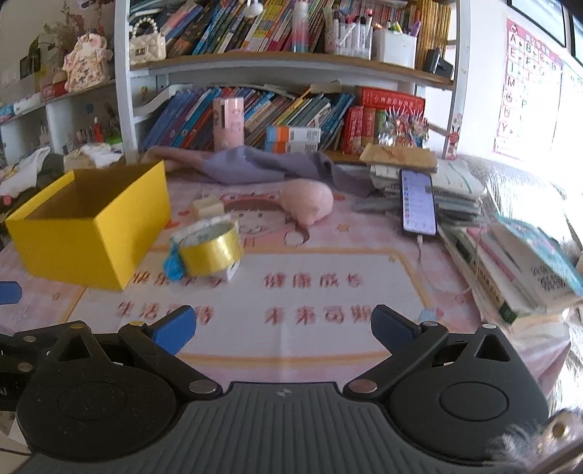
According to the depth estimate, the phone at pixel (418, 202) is 48 centimeters from the camera.
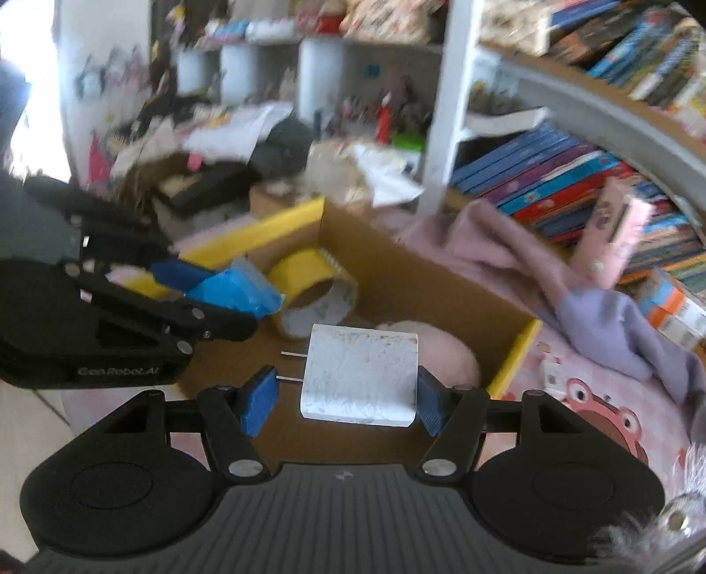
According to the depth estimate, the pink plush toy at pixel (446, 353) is 23 centimeters from the camera.
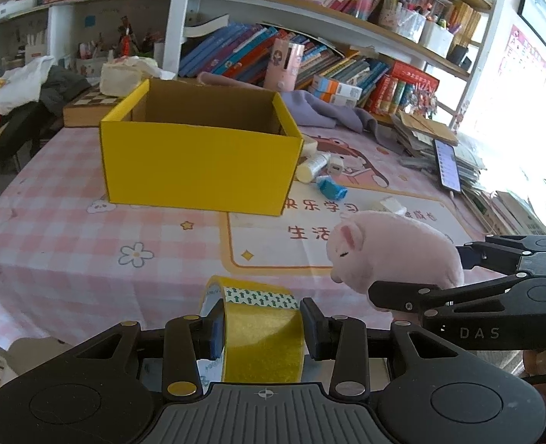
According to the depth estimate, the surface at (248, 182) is 35 centimeters from the camera.
